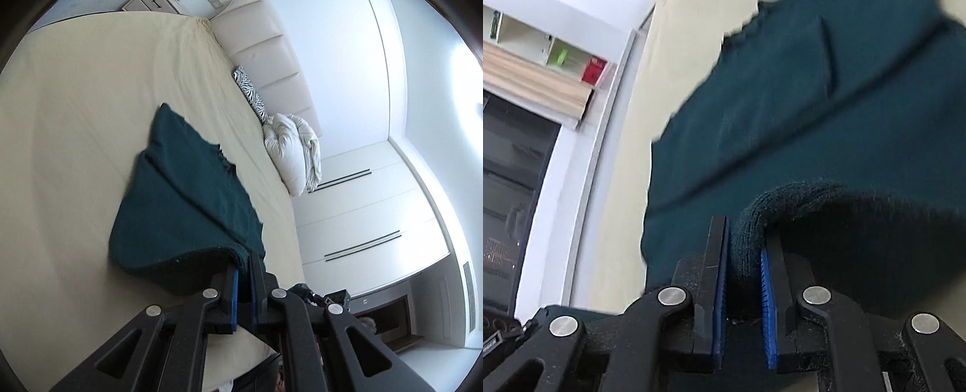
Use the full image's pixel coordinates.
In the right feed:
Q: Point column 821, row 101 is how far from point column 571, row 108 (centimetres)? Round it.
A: About 266cm
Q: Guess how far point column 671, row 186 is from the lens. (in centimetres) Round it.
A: About 55cm
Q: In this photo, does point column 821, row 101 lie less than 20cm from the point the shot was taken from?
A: No
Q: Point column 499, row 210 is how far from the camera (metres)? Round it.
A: About 2.45m
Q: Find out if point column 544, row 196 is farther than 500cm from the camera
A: No
